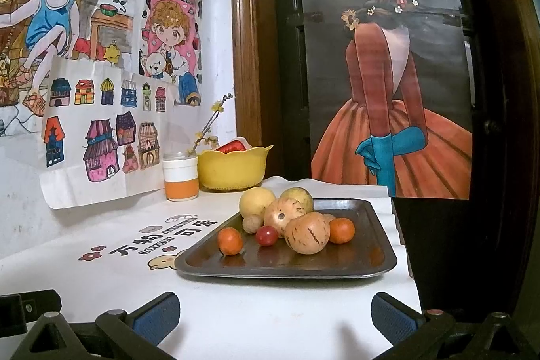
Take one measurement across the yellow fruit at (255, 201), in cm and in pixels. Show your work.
Actual span ≈ 5.1 cm
Endpoints: (244, 218), (265, 188)
Span in the image = √((265 - 244)² + (218 - 188)²) = 37 px
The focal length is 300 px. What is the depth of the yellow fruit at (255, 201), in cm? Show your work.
Distance = focal length · actual span / span in the image = 300 · 5.1 / 37 = 41.4 cm
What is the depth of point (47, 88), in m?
0.326
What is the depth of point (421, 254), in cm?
100.2
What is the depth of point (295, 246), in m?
0.291
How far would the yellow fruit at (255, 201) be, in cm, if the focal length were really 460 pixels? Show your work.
Distance = focal length · actual span / span in the image = 460 · 5.1 / 37 = 63.4 cm
